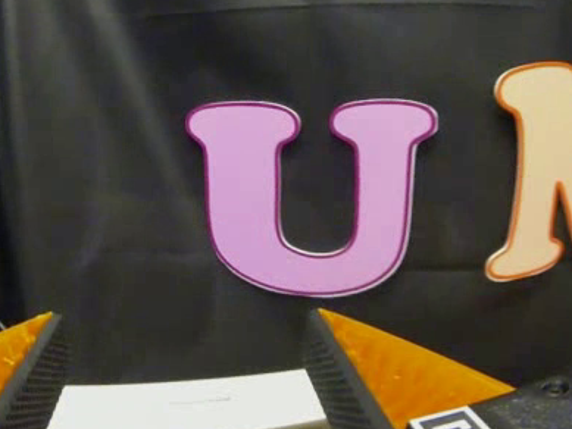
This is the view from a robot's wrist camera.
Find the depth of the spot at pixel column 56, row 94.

around 55 cm

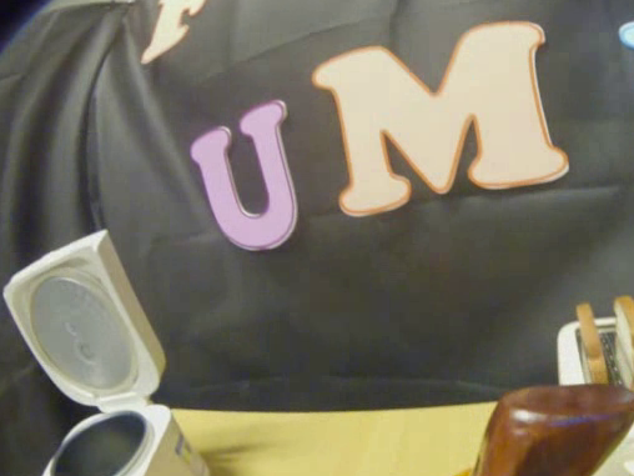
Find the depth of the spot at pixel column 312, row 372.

around 79 cm

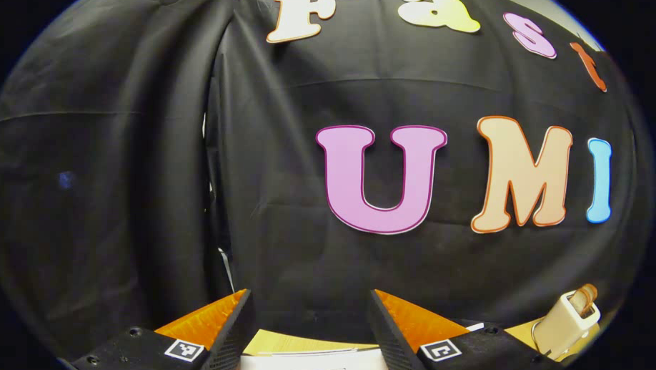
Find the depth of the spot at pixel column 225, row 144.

around 56 cm

